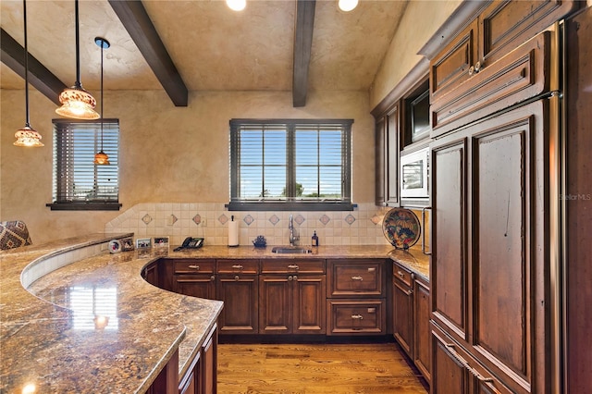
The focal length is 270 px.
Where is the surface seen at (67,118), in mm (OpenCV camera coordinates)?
(-2824, -968, 3387)

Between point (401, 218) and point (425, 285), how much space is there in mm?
1067

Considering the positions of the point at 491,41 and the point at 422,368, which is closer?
the point at 491,41

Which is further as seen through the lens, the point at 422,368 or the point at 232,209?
the point at 232,209

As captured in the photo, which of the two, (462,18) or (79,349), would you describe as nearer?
(79,349)

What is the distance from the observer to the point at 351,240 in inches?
134

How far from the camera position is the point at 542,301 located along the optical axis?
0.94 m

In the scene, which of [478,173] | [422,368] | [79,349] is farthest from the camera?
[422,368]

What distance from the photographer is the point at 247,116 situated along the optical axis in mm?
3428

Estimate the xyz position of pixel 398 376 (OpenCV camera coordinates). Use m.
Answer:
(0.86, 1.51, 2.29)

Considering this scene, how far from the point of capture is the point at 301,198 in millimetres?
3436

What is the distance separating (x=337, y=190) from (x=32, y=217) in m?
3.78

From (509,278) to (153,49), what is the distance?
319 centimetres

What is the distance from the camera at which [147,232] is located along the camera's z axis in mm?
3387

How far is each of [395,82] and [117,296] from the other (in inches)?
108

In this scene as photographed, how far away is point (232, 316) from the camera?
9.14 feet

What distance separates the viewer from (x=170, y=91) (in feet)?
10.2

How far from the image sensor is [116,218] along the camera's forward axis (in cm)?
338

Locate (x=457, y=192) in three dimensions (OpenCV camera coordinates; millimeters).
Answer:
(829, -21, 1404)

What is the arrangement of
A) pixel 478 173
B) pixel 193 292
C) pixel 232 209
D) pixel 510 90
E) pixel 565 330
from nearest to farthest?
pixel 565 330
pixel 510 90
pixel 478 173
pixel 193 292
pixel 232 209

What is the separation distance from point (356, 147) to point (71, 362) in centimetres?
323

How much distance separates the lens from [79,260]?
94.7 inches

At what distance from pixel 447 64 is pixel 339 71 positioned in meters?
1.82
